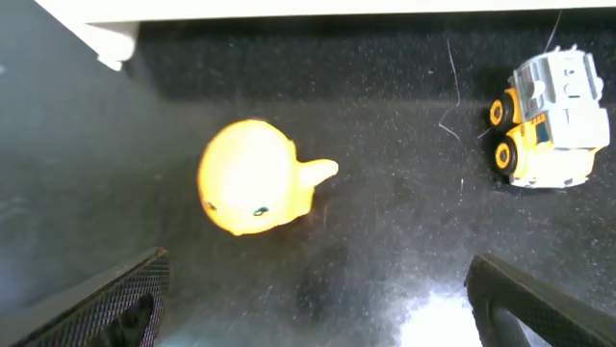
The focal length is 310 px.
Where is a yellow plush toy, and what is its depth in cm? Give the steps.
Position in the image: (255, 182)
Edge pixels: (230, 231), (285, 136)
Apparent size = sqrt((285 - 230)^2 + (231 - 136)^2) = 110 px
Physical size: about 6.5 cm
Depth = focal length * physical size / apparent size = 310 * 6.5 / 110 = 18.3 cm
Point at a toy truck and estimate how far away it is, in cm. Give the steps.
Position in the image: (549, 117)
Edge pixels: (539, 54), (558, 187)
Apparent size = sqrt((558 - 539)^2 + (187 - 54)^2) = 134 px
Physical size: about 10.8 cm
Depth = focal length * physical size / apparent size = 310 * 10.8 / 134 = 25.0 cm
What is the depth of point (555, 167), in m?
0.242
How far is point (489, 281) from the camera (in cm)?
8.7
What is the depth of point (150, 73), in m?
0.364
